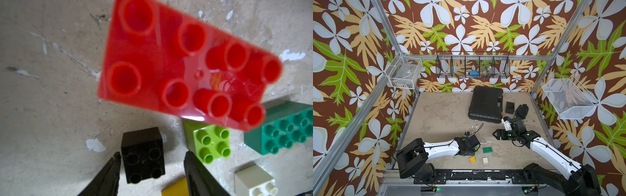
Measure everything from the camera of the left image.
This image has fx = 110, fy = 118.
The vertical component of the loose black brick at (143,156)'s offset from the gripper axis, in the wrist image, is 0.5 in up.
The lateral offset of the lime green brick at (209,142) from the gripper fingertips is 1.7 in right.
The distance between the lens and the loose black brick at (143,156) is 3.2 in.
